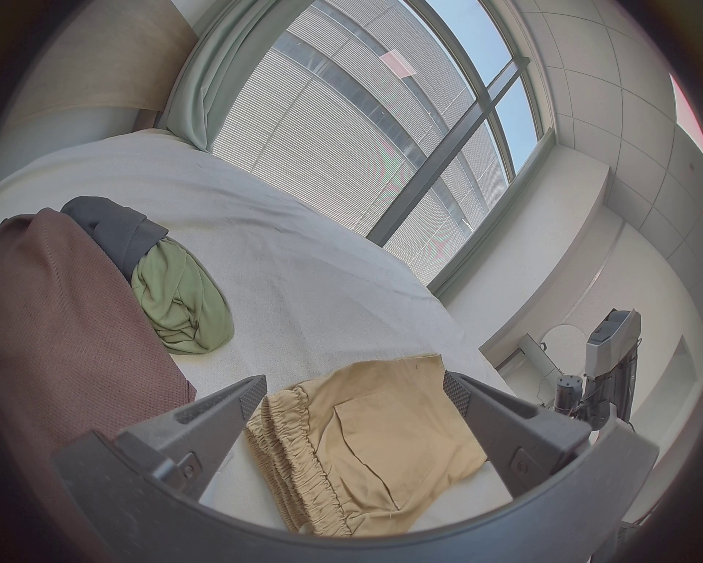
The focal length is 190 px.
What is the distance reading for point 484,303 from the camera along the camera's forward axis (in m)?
1.717

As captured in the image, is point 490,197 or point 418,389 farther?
point 490,197

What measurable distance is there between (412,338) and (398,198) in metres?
1.271

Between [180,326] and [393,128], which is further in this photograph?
[393,128]

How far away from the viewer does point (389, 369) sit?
29.8cm

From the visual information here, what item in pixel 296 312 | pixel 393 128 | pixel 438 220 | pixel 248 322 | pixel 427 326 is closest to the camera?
pixel 248 322

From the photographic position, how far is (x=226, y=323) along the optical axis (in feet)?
0.605

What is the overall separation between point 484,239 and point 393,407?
2.157 metres

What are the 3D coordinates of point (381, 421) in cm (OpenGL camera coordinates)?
(3.8, -17.5, -20.4)

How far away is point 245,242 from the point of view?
34.8 centimetres

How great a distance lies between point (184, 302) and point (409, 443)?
0.306 m

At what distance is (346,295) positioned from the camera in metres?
0.456

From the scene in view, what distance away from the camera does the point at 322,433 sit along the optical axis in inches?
5.48

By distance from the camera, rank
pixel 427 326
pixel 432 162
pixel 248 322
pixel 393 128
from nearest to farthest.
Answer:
pixel 248 322 < pixel 427 326 < pixel 393 128 < pixel 432 162

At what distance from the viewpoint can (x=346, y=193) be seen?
1262 mm

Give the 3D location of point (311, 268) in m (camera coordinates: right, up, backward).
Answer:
(-0.095, 0.031, -0.447)

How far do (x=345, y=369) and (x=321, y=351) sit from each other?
83mm

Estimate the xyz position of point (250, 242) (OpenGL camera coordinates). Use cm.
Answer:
(-20.7, 8.0, -35.7)

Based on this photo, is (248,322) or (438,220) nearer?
(248,322)

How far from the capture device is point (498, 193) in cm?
172.3

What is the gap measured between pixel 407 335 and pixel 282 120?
3.891ft

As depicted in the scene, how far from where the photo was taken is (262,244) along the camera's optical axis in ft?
1.255

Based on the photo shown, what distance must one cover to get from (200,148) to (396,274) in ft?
3.880
